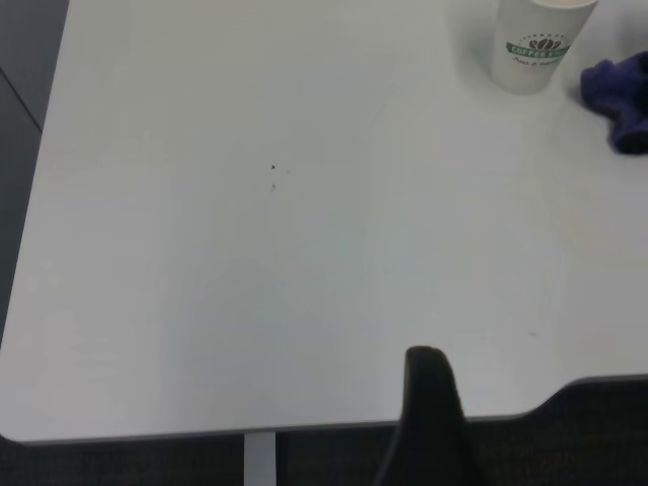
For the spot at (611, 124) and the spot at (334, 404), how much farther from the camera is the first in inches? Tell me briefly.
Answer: Something like 4.2 in.
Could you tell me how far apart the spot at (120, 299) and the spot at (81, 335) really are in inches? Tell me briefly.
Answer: Somewhere around 1.6 in.
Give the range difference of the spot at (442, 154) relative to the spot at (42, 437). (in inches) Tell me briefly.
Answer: 4.0 in farther.
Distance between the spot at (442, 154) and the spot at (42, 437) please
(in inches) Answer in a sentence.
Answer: It comes to 15.8 in.
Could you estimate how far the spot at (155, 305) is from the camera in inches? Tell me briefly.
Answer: Around 20.0 in.
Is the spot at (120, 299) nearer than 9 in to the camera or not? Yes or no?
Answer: No
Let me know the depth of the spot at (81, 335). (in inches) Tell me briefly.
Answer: 19.6 in from the camera.
